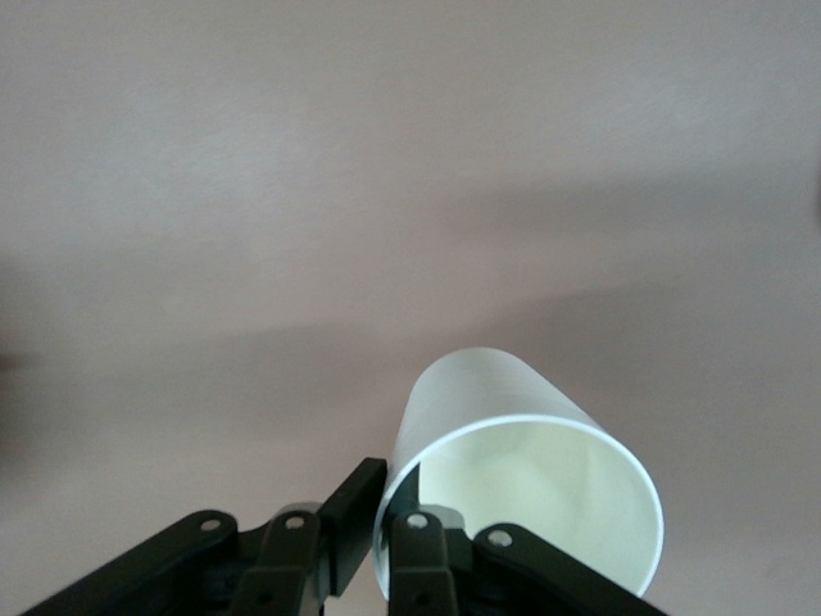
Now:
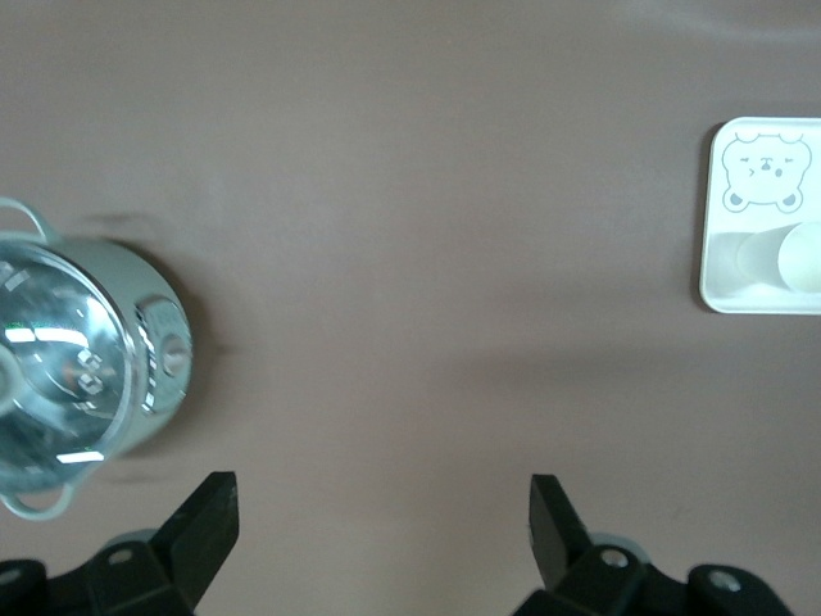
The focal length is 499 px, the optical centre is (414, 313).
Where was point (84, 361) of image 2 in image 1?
out of view
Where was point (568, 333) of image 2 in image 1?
[602, 297]
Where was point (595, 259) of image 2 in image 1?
[651, 161]
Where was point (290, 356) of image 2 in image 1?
[121, 365]
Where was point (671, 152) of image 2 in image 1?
out of view
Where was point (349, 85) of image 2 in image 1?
out of view
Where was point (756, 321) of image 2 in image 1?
out of view
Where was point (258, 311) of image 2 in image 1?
[50, 292]
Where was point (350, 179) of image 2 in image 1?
[177, 28]
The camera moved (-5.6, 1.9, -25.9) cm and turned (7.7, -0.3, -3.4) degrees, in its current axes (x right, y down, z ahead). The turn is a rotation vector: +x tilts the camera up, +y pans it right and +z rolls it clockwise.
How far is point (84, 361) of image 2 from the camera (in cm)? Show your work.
Same point in image 1: out of view, so can't triangulate
Estimated depth ~ 49.4 cm
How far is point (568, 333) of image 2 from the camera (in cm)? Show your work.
Same point in image 1: (602, 297)
Lens distortion: small
Without the rotation = (602, 297) rotated by (-7.7, 0.3, 3.4) degrees = (605, 376)
Parallax in y = 376 - 333 = 43 px
Pixels from centre = 376 - 313 = 63 px
Depth = (focal length * move down - pixels from centre * move ahead) / parallax = (499 * 1.9 - 63 * (-25.9)) / 43 = (948.1 - (-1631.7)) / 43 = 2579.8 / 43 = 60.0 cm
